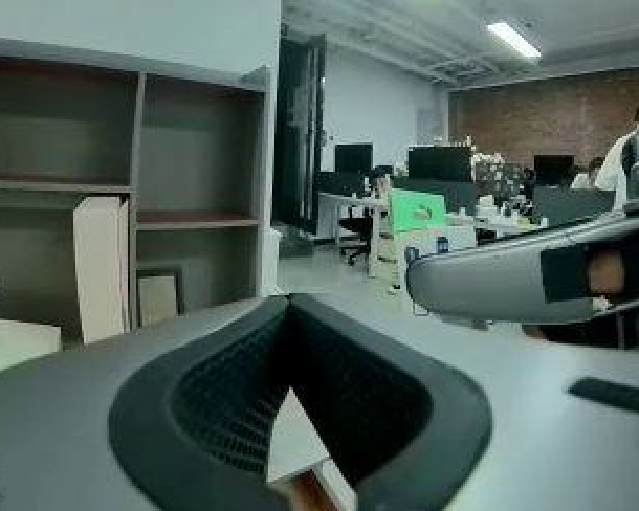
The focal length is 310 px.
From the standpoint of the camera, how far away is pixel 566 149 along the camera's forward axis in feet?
12.679

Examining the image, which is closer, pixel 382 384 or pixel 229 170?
pixel 382 384

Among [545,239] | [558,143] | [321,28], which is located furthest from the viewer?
[558,143]

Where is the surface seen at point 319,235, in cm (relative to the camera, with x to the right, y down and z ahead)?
(0.3, -23.7, 394.0)

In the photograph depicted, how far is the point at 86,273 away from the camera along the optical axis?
372 millimetres

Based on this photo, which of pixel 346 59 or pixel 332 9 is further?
pixel 346 59

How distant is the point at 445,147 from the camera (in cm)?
245.1

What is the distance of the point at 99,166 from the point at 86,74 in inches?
7.36

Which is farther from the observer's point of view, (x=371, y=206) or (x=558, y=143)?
(x=558, y=143)

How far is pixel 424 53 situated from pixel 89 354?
16.095 feet

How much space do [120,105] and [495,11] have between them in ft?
13.019

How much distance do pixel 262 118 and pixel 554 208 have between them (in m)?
2.075

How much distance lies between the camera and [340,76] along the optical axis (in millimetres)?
3535

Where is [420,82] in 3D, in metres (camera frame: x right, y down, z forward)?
(1.675, -2.604, 4.404)

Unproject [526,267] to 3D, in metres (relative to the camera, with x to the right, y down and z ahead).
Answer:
(0.075, 0.008, 0.112)

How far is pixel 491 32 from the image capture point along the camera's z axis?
306.4cm

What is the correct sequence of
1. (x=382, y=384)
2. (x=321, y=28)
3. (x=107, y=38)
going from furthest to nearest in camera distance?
(x=321, y=28) > (x=107, y=38) > (x=382, y=384)

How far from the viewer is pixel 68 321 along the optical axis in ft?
1.901

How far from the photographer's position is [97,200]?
0.431 meters

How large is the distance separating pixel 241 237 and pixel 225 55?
16.88 inches

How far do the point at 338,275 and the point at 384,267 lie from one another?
0.456 meters

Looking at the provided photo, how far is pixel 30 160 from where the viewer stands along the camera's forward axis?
0.441 m

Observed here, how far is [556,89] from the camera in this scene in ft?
12.187
